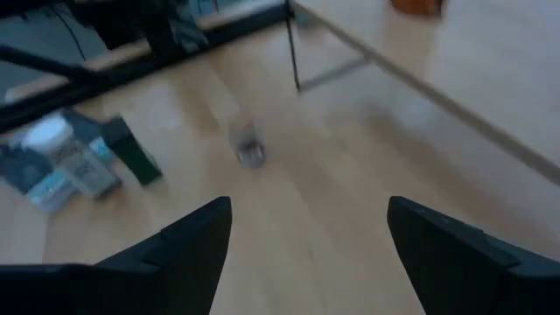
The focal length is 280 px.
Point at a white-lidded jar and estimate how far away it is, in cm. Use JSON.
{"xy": [49, 139], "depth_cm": 30.7}
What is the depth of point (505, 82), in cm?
20.4
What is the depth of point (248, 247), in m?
0.304
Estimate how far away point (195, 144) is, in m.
0.423
